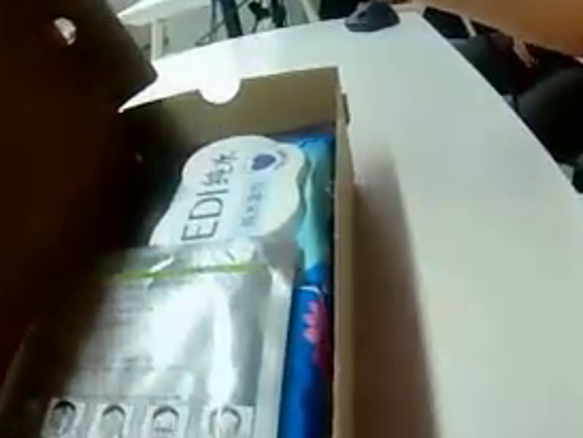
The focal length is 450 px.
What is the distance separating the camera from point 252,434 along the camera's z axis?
12.3 cm

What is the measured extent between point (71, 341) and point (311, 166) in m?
0.140

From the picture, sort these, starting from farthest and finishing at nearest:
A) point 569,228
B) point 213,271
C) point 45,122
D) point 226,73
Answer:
point 226,73
point 569,228
point 45,122
point 213,271

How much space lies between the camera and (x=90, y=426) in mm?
133

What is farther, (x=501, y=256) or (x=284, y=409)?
(x=501, y=256)

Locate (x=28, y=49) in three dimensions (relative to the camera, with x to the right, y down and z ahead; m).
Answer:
(-0.141, -0.100, 0.202)

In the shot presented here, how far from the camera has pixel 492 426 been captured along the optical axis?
16.5 cm

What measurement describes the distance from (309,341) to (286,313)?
0.014m

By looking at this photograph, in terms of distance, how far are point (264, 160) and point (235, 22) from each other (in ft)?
2.849

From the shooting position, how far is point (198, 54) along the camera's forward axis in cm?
74.9

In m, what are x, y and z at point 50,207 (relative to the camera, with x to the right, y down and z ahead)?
(-0.126, -0.012, 0.212)

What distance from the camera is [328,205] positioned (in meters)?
0.207

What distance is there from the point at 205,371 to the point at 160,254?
71 millimetres

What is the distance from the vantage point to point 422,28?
0.635 m

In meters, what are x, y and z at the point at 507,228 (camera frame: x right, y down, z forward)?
(0.134, 0.001, 0.259)

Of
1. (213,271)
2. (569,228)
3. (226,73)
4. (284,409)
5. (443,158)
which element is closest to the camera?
(284,409)

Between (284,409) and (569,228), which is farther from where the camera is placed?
(569,228)

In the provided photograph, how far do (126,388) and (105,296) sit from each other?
52 millimetres

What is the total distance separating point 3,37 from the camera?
0.186 m

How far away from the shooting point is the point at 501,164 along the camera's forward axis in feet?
1.026

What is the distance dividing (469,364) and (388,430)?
0.052 meters

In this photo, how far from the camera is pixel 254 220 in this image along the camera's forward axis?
0.205 m

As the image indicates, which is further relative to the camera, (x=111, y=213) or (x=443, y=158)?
(x=443, y=158)
